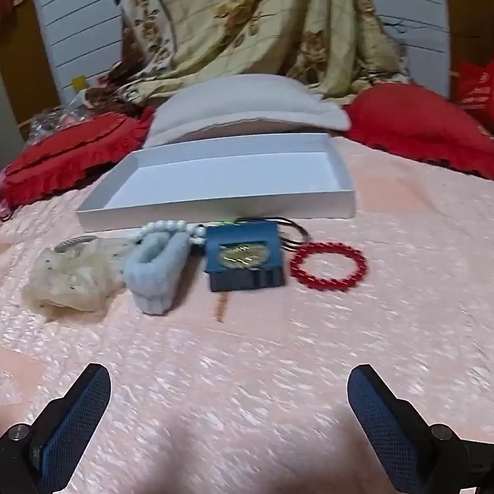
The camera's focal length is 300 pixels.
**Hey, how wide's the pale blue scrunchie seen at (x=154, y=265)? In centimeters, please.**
Roughly 4.4 cm.

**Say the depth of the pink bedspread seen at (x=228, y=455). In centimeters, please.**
15.3 cm or so.

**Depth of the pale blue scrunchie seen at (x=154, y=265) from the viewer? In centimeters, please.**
It's 22.3 cm away.

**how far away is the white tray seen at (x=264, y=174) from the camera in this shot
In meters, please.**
It's 0.397 m away.

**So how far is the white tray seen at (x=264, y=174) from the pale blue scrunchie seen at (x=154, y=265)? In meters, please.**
The distance is about 0.246 m.

